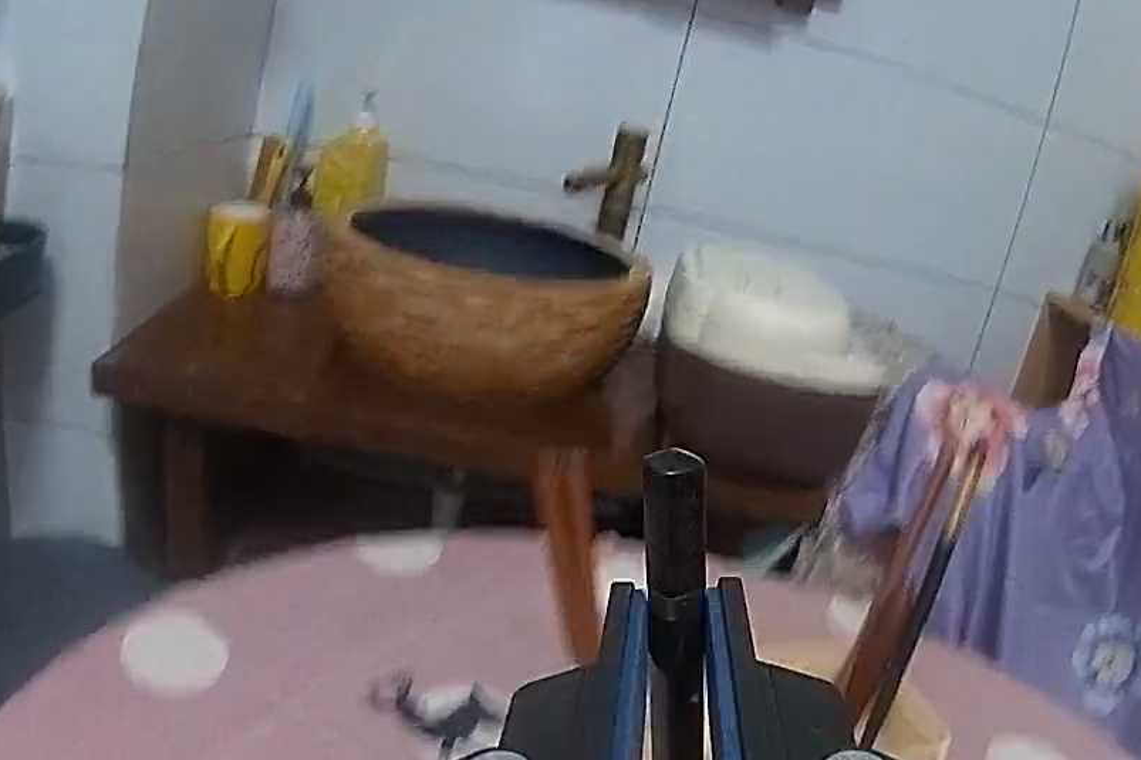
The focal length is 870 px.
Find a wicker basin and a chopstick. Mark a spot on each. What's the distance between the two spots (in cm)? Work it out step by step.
Wicker basin: at (458, 299), depth: about 81.9 cm
Chopstick: at (971, 479), depth: about 34.3 cm
Difference across the image: about 35.3 cm
Depth difference = 81.9 - 34.3 = 47.6 cm
Distance = sqrt(difference across the image^2 + depth difference^2) = sqrt(35.3^2 + 47.6^2) = 59.3 cm
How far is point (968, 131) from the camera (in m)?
1.267
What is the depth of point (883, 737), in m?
0.340
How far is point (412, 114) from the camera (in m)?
1.150
